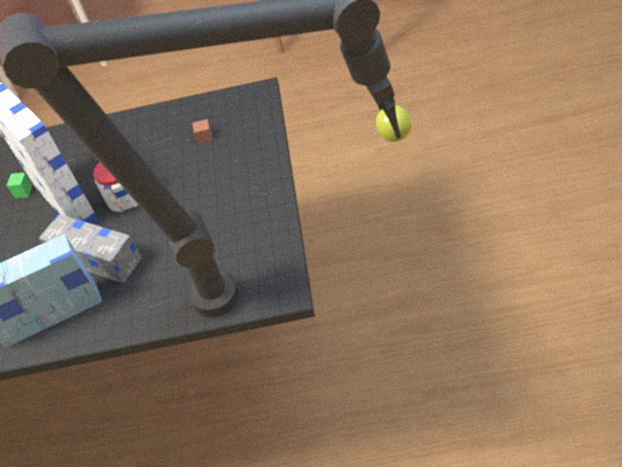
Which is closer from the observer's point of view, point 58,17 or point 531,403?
point 531,403

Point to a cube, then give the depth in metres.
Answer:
[202,131], 1.845 metres

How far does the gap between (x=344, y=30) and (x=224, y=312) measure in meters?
0.617

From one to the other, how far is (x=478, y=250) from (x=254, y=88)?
2.805ft

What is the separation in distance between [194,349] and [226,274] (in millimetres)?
812

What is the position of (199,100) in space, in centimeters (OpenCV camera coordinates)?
(-27.6, -32.9, 197.1)

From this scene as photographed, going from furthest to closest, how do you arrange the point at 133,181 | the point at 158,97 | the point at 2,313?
the point at 158,97 > the point at 2,313 > the point at 133,181

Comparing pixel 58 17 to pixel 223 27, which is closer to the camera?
pixel 223 27

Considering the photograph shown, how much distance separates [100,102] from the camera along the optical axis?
3.131m

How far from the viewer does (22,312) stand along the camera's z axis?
5.038ft

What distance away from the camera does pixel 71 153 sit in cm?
192.5

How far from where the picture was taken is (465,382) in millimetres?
2094

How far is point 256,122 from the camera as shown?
74.16 inches

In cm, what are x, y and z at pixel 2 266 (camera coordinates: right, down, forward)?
(-58.3, 6.2, 150.3)

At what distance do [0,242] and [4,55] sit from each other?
2.753ft

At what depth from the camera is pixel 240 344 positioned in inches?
90.16

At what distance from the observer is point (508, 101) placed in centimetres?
274.4

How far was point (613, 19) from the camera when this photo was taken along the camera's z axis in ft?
9.599
